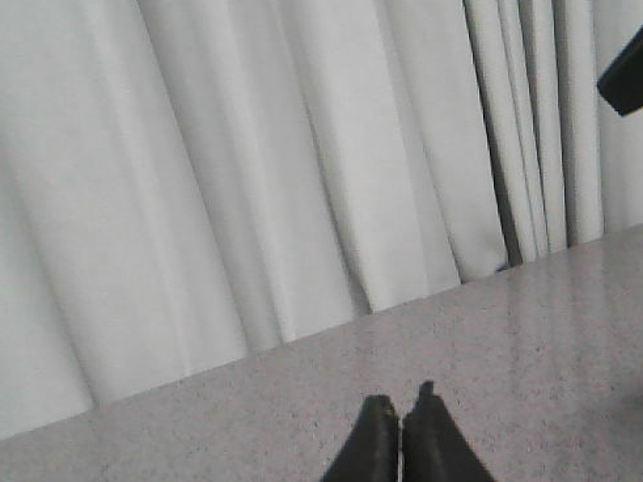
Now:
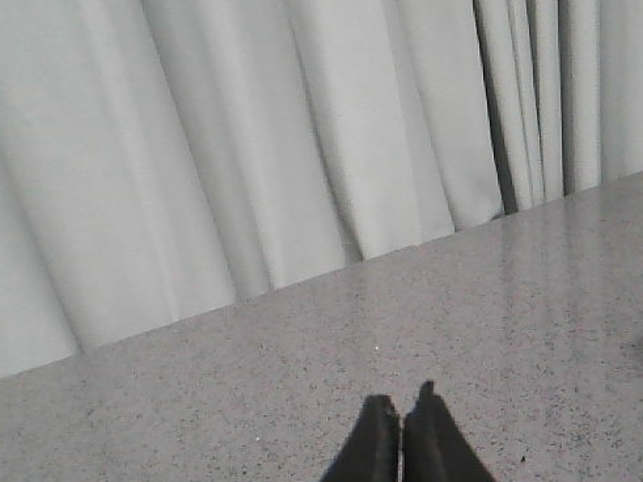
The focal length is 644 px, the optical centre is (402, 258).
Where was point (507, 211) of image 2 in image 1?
[511, 263]
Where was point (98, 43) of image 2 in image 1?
[122, 113]
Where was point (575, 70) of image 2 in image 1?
[575, 127]
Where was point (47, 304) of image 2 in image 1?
[65, 360]
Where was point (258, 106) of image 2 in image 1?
[271, 168]
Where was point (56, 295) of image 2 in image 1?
[74, 351]
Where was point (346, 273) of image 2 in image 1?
[355, 326]
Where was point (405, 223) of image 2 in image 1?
[412, 276]
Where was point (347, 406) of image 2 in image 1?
hidden
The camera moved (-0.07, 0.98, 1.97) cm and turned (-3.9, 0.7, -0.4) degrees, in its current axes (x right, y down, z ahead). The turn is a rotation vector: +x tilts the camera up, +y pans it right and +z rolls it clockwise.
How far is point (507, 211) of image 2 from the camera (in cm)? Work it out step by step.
In image 1: (511, 263)
Lens distortion: small
Corrected for the turn = (511, 263) rotated by (3.9, -0.7, 0.4) degrees = (503, 220)
Shift in y = 220 - 211 = 9 px, too small to triangulate
Depth ≈ 89.9 cm
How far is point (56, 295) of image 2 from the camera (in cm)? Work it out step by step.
In image 1: (74, 351)
Lens distortion: small
Corrected for the turn = (74, 351) rotated by (3.9, -0.7, 0.4) degrees = (66, 305)
Shift in x = 66 - 56 = 10 px
Pixels from centre = 66 - 402 = -336 px
Depth = (focal length · move right - pixels from centre · move ahead) / shift = (644 · (-0.07) - (-336) · 1.97) / 10 = (-45.08 - (-661.92)) / 10 = 616.84 / 10 = 61.7 cm
